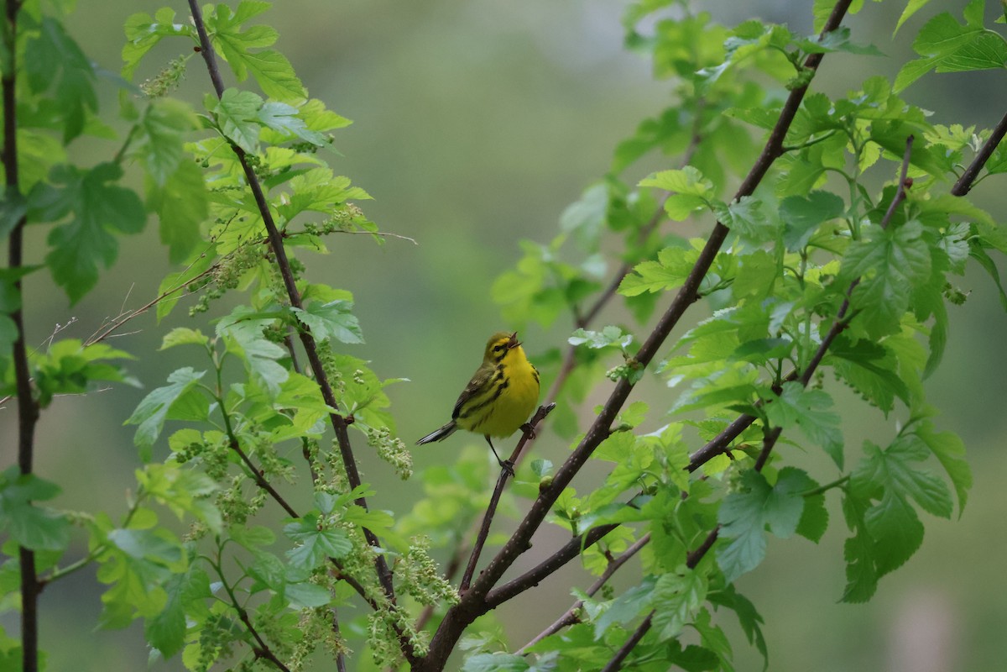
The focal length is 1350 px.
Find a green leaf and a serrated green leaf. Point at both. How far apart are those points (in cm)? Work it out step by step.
Green leaf: pixel (894, 500), depth ≈ 85.9 cm
Serrated green leaf: pixel (86, 223), depth ≈ 76.2 cm
Offset in the image plane ≈ 51.4 cm
Depth offset = 85.9 - 76.2 = 9.7 cm
Distance = √(offset in the image plane² + depth offset²) = √(51.4² + 9.7²) = 52.3 cm
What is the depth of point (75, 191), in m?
0.76
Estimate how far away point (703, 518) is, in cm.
93.1
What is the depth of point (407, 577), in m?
0.99
